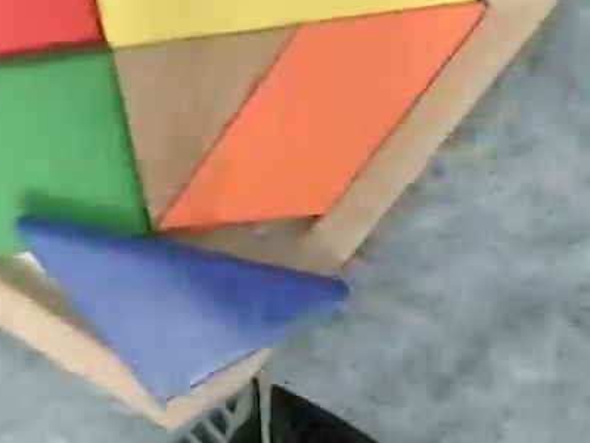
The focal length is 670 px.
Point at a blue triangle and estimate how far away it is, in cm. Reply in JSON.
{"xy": [179, 303], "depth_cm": 12.7}
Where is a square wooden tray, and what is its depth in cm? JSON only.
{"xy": [428, 117], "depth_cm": 12.6}
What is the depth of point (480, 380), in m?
0.159
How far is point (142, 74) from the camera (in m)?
0.121
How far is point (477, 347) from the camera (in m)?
0.155
